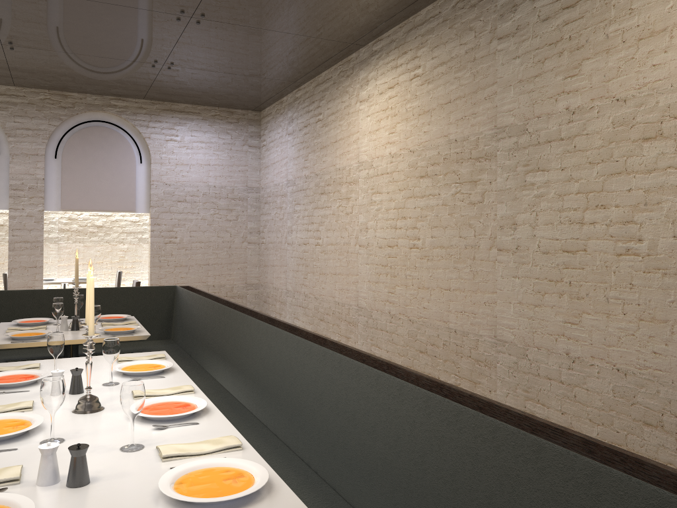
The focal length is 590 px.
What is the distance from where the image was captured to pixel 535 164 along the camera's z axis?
454 centimetres

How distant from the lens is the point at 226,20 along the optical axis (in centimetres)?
632

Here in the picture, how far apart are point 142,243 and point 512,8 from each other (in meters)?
8.66

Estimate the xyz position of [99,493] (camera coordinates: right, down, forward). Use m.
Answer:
(-0.69, 0.77, 1.70)

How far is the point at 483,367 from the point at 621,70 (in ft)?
8.59

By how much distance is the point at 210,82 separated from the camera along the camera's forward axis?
8851 millimetres

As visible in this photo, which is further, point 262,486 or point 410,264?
point 410,264

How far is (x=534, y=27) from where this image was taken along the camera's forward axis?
15.0 ft

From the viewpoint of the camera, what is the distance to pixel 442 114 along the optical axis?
18.6 feet

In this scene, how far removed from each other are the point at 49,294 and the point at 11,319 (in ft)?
1.29

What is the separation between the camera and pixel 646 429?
3.65 metres

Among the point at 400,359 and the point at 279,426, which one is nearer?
the point at 279,426

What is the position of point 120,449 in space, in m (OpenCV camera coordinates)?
(-0.76, 0.77, 2.05)

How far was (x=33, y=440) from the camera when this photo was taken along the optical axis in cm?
215

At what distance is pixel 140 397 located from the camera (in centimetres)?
205

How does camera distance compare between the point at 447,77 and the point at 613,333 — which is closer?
the point at 613,333

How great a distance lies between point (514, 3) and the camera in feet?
15.7

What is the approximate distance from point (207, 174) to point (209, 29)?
4.14m

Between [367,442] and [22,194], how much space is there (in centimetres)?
870

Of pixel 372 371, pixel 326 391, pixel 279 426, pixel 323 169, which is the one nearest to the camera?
pixel 372 371

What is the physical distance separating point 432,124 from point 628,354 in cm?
291

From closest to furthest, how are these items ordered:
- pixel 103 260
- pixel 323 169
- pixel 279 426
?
pixel 279 426, pixel 323 169, pixel 103 260

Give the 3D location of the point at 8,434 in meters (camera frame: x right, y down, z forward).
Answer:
(-1.19, 0.74, 2.10)
